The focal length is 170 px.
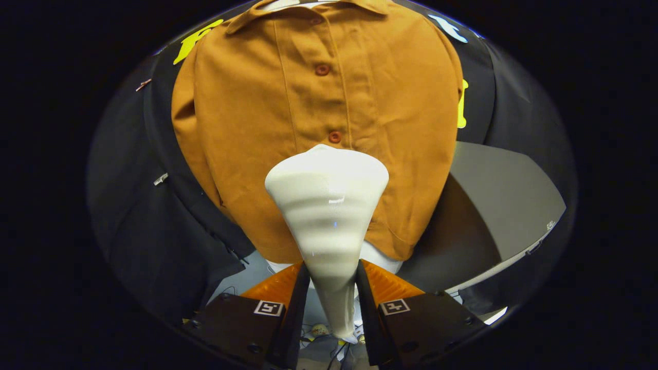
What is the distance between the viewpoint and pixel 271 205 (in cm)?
23.2

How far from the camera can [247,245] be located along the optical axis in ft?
4.14

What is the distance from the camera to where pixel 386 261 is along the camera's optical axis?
0.34 m

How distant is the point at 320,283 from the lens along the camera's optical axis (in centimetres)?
12.4

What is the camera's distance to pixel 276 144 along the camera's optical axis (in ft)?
0.61

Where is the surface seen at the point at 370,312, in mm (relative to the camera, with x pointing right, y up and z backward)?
(20, -74, -66)

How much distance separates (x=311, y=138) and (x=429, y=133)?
5.93 inches

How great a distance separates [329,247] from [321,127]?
143 millimetres

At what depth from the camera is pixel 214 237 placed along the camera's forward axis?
39.84 inches

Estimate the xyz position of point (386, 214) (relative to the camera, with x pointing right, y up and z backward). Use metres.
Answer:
(0.085, -0.041, -0.255)

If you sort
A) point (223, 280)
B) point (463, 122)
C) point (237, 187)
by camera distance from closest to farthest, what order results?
point (237, 187) < point (463, 122) < point (223, 280)

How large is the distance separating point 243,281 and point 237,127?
1484mm

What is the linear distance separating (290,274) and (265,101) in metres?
0.20

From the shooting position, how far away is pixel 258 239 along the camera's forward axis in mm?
271

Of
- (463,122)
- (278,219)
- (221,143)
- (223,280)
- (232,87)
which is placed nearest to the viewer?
(232,87)

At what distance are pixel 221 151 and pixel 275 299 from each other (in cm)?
19.6

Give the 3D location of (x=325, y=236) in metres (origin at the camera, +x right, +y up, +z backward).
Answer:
(-0.006, -0.040, -0.126)

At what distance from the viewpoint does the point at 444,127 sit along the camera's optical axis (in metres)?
0.17

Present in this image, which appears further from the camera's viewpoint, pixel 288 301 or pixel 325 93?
pixel 325 93

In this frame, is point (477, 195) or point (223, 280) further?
point (223, 280)

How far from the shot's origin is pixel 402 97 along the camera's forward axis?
154 millimetres

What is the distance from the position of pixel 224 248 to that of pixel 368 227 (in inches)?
50.85

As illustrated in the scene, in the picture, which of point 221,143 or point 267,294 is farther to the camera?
point 221,143
